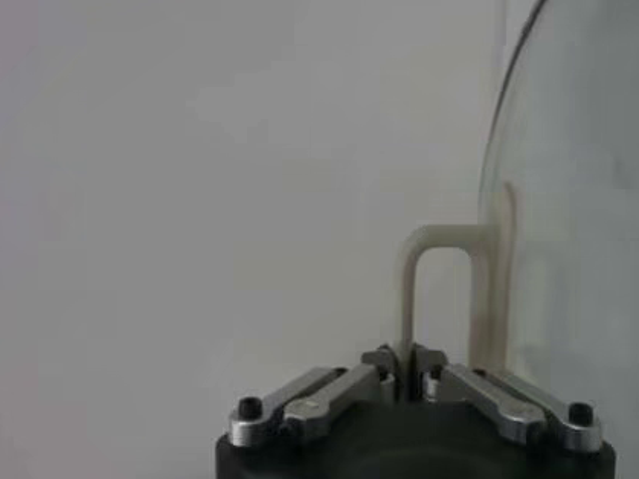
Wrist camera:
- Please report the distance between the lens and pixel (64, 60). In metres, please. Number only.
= 0.534
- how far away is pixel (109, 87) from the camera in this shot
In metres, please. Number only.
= 0.537
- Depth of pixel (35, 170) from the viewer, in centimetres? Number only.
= 55.7
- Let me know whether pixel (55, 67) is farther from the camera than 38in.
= nope
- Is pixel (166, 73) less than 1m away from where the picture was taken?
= yep
